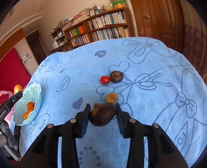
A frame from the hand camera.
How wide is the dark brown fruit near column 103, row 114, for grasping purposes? 3.4 centimeters
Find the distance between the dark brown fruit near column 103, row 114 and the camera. 9.2 centimeters
